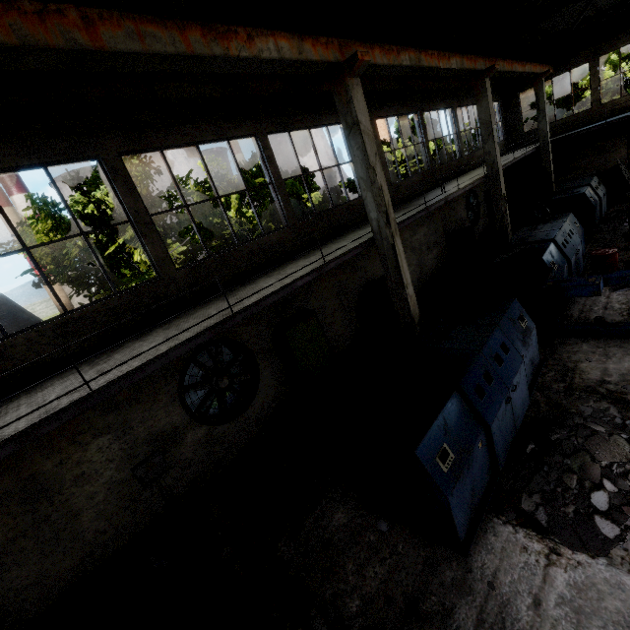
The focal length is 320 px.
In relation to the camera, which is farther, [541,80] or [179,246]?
[541,80]

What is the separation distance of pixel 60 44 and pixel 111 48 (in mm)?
546

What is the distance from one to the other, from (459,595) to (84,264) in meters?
15.7

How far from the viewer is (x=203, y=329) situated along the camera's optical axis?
206 inches

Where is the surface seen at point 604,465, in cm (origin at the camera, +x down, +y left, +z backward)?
(228, -440, -479)

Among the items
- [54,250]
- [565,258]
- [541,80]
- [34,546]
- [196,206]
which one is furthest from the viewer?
[541,80]

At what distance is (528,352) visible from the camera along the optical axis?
23.1 ft

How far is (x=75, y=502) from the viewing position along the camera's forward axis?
19.9 feet

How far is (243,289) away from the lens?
7.46 meters

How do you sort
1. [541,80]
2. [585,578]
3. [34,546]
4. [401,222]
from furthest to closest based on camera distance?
[541,80]
[401,222]
[34,546]
[585,578]

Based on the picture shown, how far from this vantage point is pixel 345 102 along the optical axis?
7.11 metres

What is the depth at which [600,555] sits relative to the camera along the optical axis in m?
4.08

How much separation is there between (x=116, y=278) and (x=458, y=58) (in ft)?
47.3

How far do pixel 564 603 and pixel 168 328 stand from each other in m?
7.18

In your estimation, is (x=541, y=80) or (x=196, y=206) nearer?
(x=196, y=206)

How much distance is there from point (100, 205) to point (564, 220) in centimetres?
1883

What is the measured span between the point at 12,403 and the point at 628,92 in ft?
181

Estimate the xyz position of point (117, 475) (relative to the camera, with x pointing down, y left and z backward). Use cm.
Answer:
(334, 409, -653)

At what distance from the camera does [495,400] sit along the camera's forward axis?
552cm

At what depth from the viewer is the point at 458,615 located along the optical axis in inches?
158

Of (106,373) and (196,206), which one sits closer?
(106,373)

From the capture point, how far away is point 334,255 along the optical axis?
24.8ft

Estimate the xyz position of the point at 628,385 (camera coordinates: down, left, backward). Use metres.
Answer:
(1.40, -6.23, -6.26)
